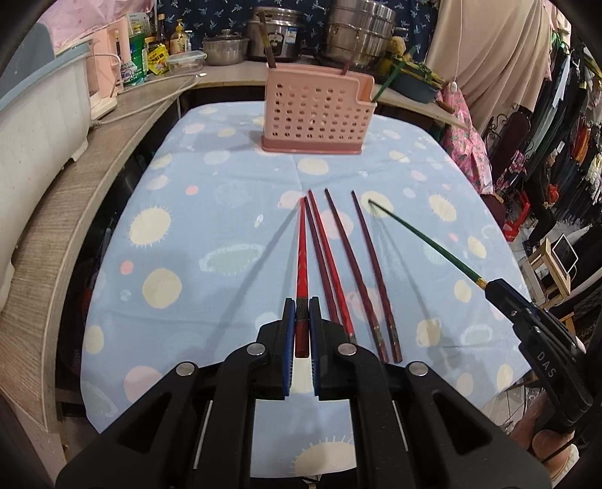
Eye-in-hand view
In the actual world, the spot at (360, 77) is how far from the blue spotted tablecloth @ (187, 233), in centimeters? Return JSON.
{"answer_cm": 37.8}
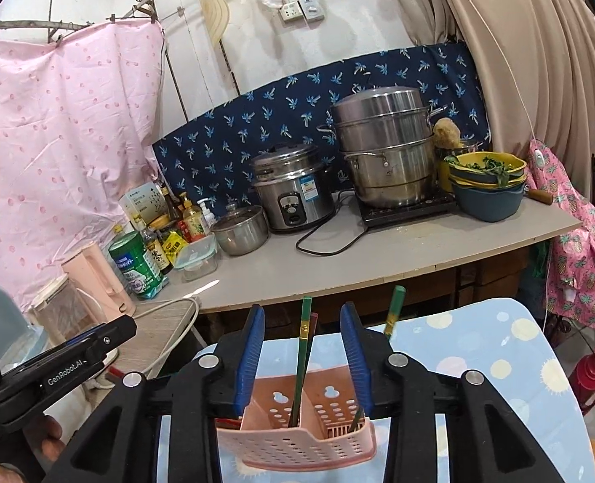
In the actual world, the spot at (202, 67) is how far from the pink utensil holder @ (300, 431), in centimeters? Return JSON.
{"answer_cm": 131.2}
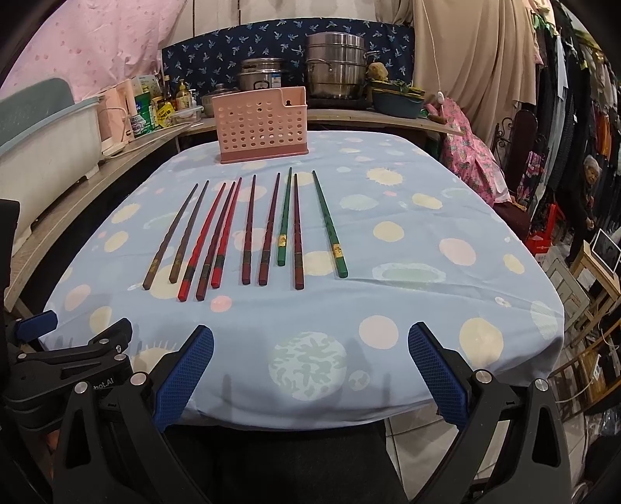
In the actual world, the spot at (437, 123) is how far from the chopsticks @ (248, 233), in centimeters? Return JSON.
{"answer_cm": 103.6}
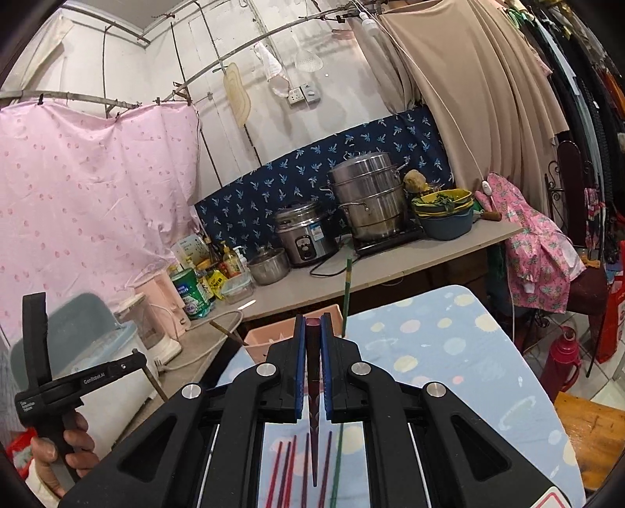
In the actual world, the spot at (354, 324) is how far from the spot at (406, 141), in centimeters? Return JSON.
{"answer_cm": 97.0}
